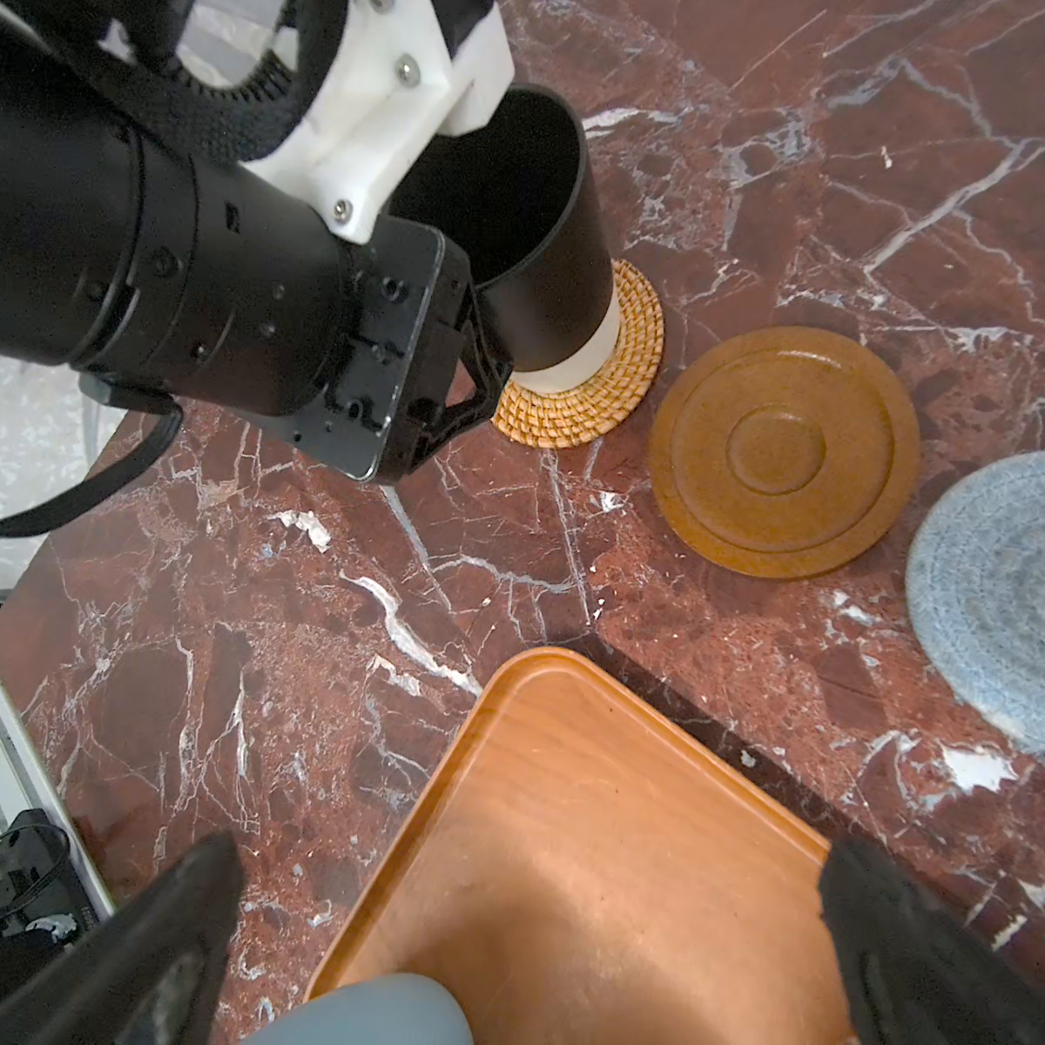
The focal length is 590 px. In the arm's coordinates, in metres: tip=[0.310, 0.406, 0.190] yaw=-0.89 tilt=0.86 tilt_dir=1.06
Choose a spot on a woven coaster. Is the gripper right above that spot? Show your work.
Woven coaster: pixel (581, 399)
Spot straight below the gripper: (679, 780)
Offset right in the image ≈ -0.034 m
Offset up in the image ≈ 0.173 m
Image right, in the arm's axes = (cos(yaw), sin(yaw)) = (cos(-0.89), sin(-0.89)) = (0.629, -0.777)
Image up, in the arm's axes = (-sin(yaw), cos(yaw)) = (0.777, 0.629)
Move = offset right * image right + offset up * image up = -0.034 * (0.629, -0.777) + 0.173 * (0.777, 0.629) = (0.113, 0.135) m
Goal = tip + move = (0.310, 0.406) + (0.113, 0.135) = (0.423, 0.541) m
Distance to move = sqrt(0.113^2 + 0.135^2) = 0.176 m
Lined up (within 0.02 m)? 0.176 >= 0.02, so no
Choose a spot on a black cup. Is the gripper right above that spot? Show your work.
Black cup: pixel (549, 262)
Spot straight below the gripper: (679, 780)
Offset right in the image ≈ -0.017 m
Offset up in the image ≈ 0.173 m
Image right, in the arm's axes = (cos(yaw), sin(yaw)) = (cos(-0.89), sin(-0.89)) = (0.629, -0.777)
Image up, in the arm's axes = (-sin(yaw), cos(yaw)) = (0.777, 0.629)
Move = offset right * image right + offset up * image up = -0.017 * (0.629, -0.777) + 0.173 * (0.777, 0.629) = (0.124, 0.122) m
Goal = tip + move = (0.310, 0.406) + (0.124, 0.122) = (0.434, 0.528) m
Distance to move = sqrt(0.124^2 + 0.122^2) = 0.174 m
Lined up (within 0.02 m)? 0.174 >= 0.02, so no
